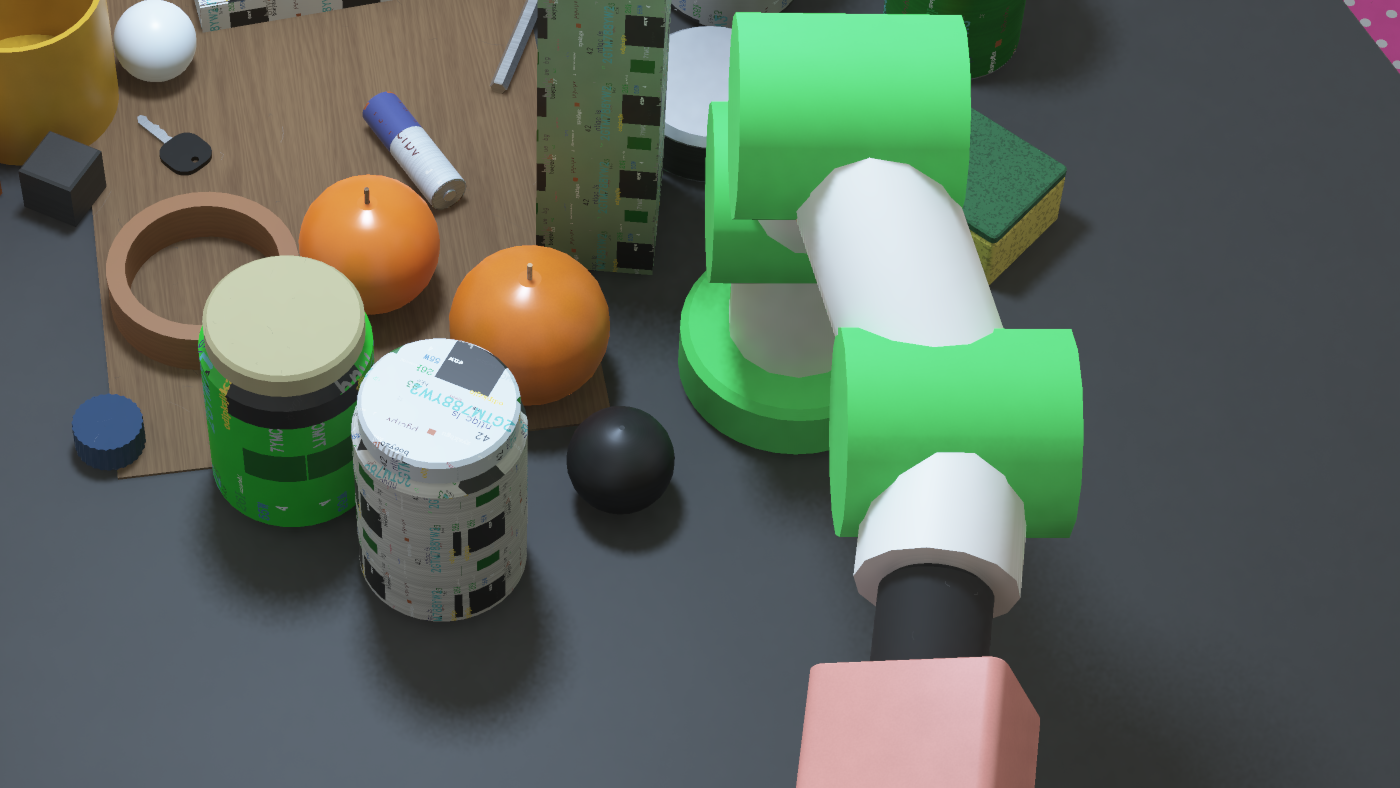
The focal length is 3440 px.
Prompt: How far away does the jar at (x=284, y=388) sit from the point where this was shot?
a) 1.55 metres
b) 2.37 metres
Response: a

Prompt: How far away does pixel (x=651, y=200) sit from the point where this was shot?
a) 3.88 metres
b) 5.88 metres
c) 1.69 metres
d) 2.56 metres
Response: c

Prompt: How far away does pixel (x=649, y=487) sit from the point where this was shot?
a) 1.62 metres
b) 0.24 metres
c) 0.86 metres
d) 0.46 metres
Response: a

